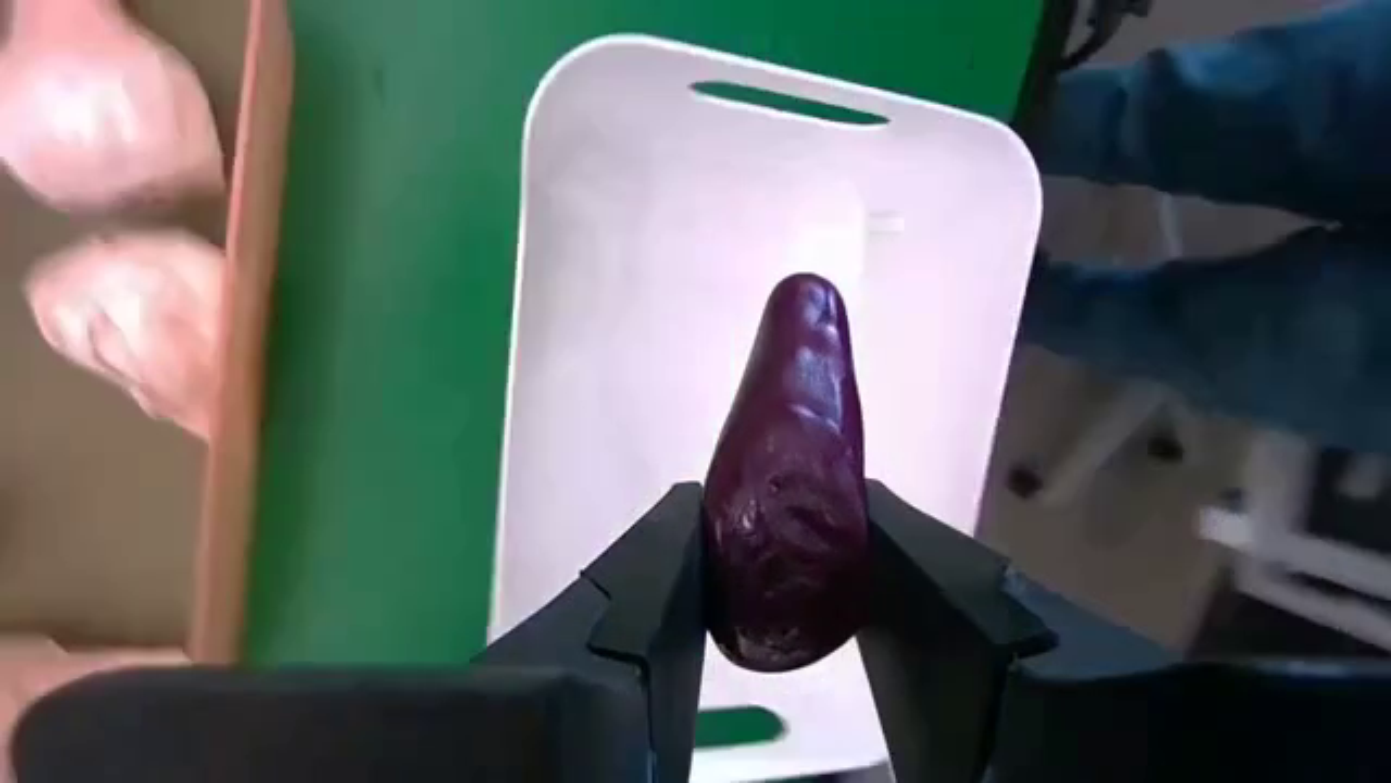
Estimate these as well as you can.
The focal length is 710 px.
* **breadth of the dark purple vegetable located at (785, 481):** 20 mm
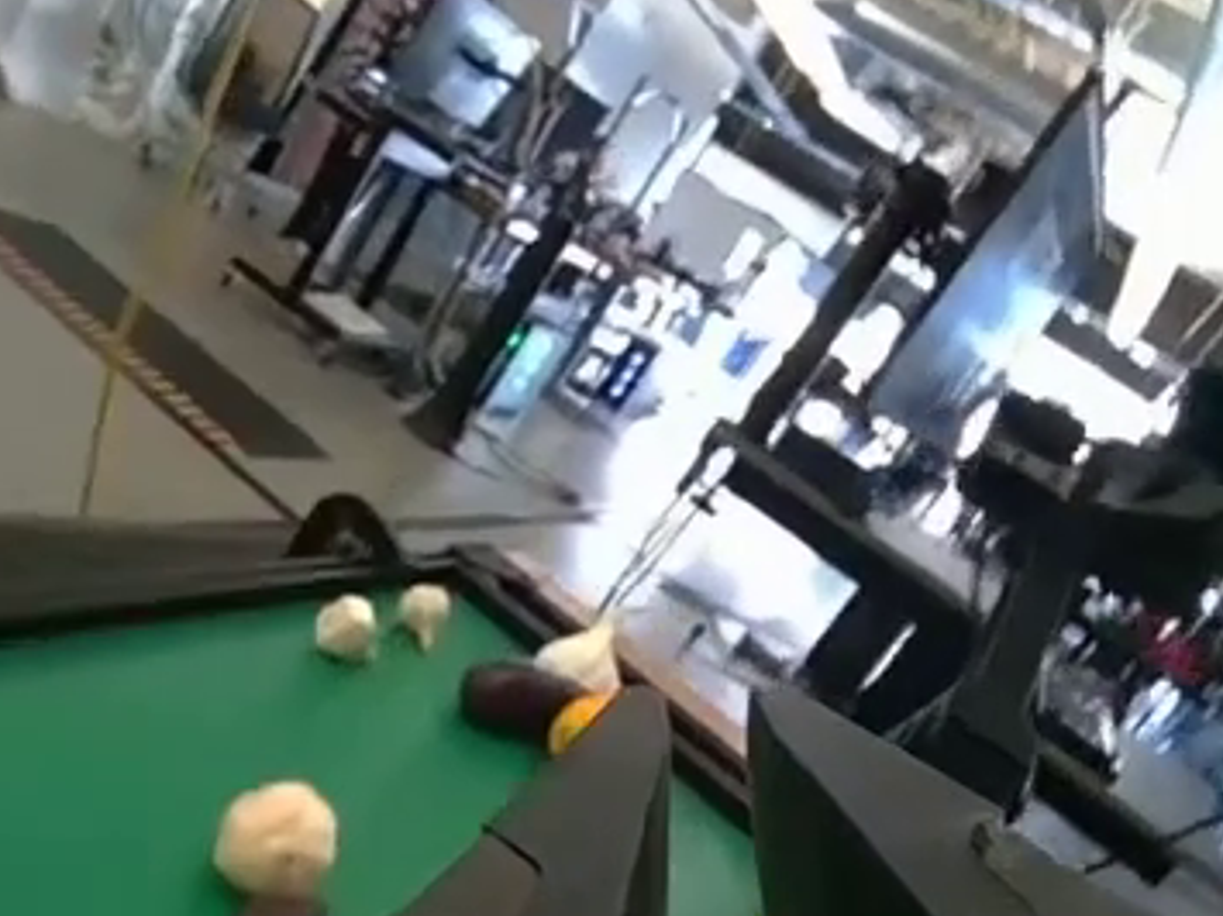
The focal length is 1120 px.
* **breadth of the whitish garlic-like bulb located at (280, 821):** 44 mm
